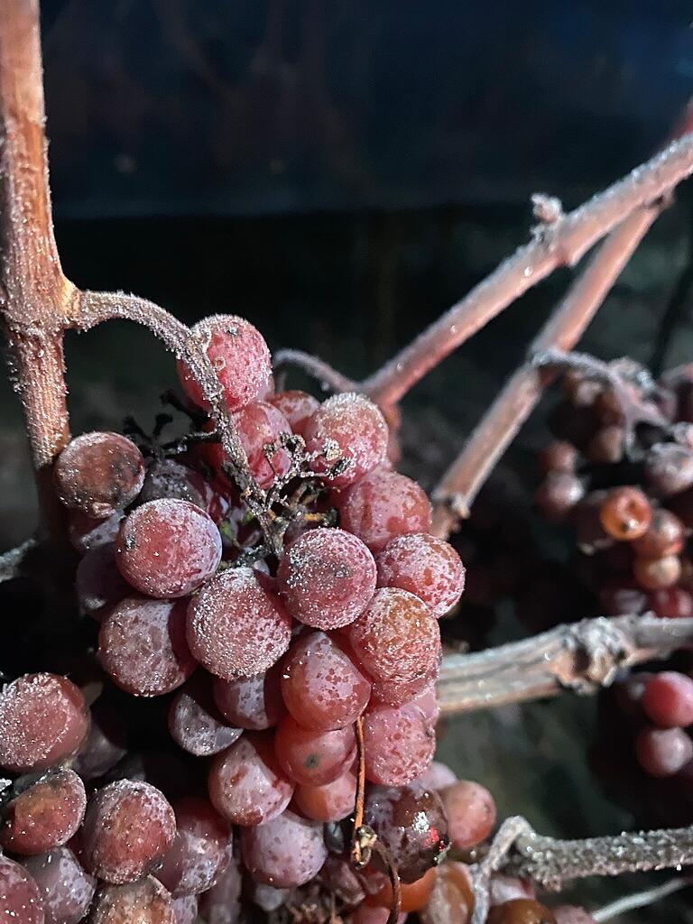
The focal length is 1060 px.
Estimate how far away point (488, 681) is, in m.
0.19
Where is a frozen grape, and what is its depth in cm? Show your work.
Location: (237, 624)
Opposite edges: (229, 568), (244, 676)
Size in pixels = √((244 - 229)² + (676 - 568)²) = 109 px
True size ≈ 1.4 cm
Depth = focal length · true size / size in pixels = 1060 · 1.4 / 109 = 13.6 cm
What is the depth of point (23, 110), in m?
0.12
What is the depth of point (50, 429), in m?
0.14
